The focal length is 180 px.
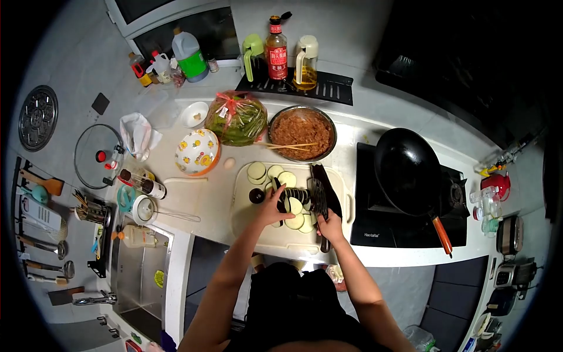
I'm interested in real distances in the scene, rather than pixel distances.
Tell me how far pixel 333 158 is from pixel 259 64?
0.460 m

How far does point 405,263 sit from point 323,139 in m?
0.648

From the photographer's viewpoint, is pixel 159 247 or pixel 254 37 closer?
pixel 254 37

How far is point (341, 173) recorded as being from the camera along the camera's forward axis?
69.3 cm

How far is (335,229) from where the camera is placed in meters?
0.481

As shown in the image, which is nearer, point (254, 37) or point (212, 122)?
point (254, 37)

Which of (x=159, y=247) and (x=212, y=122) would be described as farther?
(x=159, y=247)

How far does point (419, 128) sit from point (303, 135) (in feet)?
1.840

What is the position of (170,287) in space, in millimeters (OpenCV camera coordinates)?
(-477, 471, 558)

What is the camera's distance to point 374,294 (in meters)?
0.329

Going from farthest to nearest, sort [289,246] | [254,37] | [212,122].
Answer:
[212,122]
[289,246]
[254,37]

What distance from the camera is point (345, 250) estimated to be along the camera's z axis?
0.431m

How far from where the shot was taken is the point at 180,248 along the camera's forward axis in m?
0.613

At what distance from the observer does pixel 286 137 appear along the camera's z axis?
73.2cm

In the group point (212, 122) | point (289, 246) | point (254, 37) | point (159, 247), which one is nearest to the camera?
point (254, 37)

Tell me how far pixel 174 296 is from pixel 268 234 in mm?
513

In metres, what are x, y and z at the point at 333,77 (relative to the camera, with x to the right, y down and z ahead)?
(0.187, -0.356, 0.554)

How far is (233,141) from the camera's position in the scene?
2.248 ft

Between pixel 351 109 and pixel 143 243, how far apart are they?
1224mm

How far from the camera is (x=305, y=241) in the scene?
0.597m

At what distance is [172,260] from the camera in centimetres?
60.0

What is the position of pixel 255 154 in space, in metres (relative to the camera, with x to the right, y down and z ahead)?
(-0.104, -0.092, 0.724)

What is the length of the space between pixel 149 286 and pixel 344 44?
157.4cm
